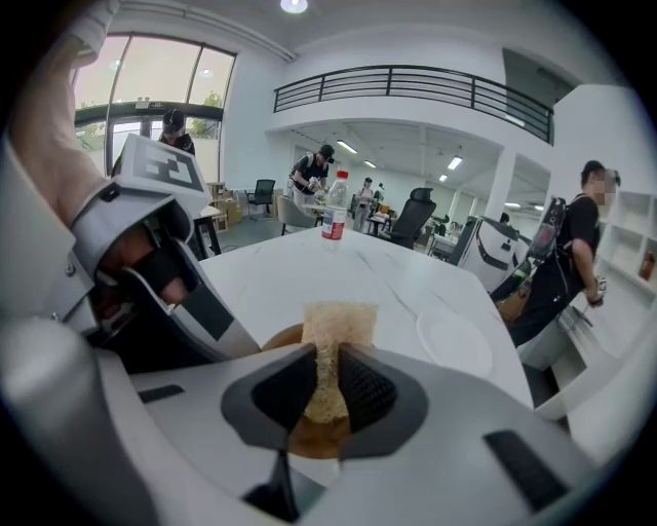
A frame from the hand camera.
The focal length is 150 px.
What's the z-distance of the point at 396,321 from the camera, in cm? It's roughly 24.5 cm from the lens.
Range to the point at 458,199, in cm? It's 479.9 cm away.
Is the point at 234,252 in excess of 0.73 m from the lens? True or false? False
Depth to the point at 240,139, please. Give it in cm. Maybe 274.5 cm.
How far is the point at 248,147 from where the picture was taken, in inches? It's about 118.4 in away.
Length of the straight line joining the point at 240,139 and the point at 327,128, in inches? Straight line: 85.4 in.
